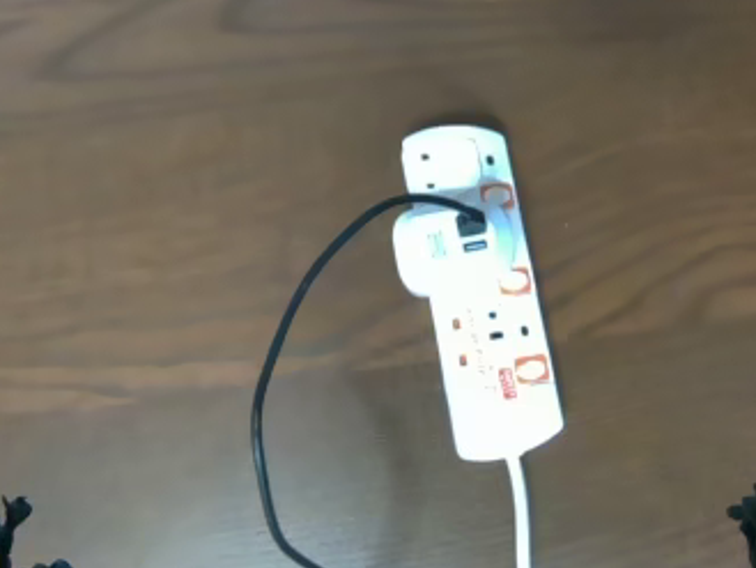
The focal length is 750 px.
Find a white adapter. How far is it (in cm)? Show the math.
Location: (465, 265)
Edges: (436, 126), (506, 459)
Size in pixels = sqrt((506 - 436)**2 + (459 - 126)**2) = 340 px
Actual size ~ 20.9 cm
Depth = focal length * actual size / size in pixels = 750 * 20.9 / 340 = 46.1 cm
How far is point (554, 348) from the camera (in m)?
0.473
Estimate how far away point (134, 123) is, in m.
0.529
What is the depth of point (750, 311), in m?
0.466
